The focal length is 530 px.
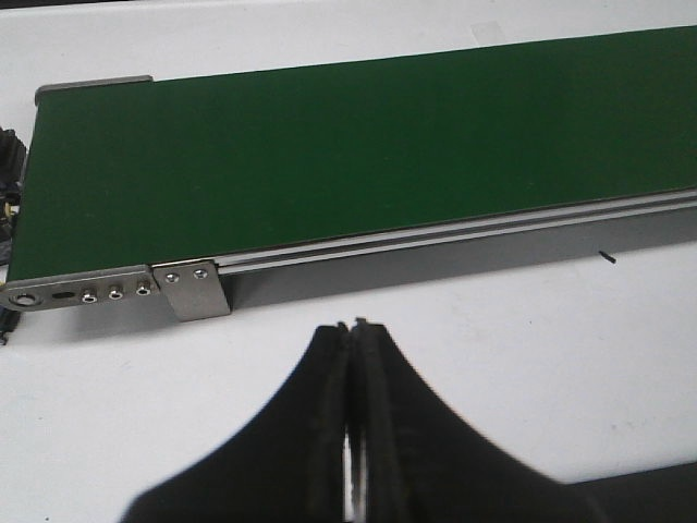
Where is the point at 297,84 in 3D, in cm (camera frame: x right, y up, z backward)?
(-3.7, 10.8, -38.0)

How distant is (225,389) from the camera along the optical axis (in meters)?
0.333

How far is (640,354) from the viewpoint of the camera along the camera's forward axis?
35.2cm

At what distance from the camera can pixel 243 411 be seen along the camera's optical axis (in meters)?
0.326

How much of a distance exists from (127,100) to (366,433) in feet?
1.128

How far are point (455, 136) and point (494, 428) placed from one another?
0.186m

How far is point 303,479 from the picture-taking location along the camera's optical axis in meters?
0.063

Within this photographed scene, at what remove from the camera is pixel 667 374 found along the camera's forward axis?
0.346 m

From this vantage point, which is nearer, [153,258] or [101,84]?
[153,258]

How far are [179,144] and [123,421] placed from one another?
0.173m

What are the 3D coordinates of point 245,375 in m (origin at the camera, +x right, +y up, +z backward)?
(-0.066, -0.087, -0.338)

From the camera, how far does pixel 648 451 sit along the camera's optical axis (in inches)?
12.60

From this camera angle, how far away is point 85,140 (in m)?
0.347

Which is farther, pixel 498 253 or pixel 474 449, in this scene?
pixel 498 253

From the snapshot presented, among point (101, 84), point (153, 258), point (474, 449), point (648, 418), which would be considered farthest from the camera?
point (101, 84)

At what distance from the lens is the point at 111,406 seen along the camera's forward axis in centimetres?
32.5

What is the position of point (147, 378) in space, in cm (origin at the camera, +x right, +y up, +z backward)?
(-12.6, -8.8, -33.5)

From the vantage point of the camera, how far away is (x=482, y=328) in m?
0.359

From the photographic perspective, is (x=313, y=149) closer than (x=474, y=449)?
No

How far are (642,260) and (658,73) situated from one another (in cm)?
13.8

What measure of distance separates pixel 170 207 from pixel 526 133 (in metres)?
0.235

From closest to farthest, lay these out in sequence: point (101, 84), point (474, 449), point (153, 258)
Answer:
point (474, 449) < point (153, 258) < point (101, 84)

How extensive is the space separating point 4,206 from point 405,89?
0.282m
